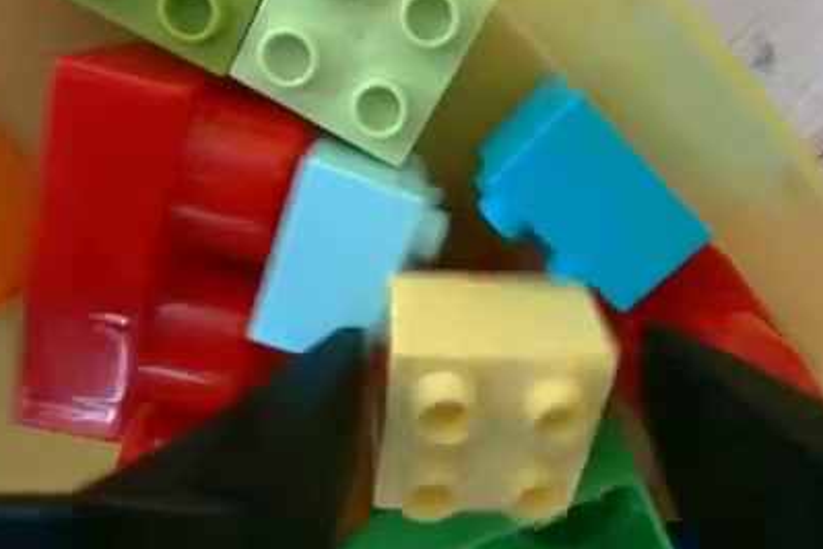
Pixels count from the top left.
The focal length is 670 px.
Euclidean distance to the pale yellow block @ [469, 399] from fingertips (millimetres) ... 21
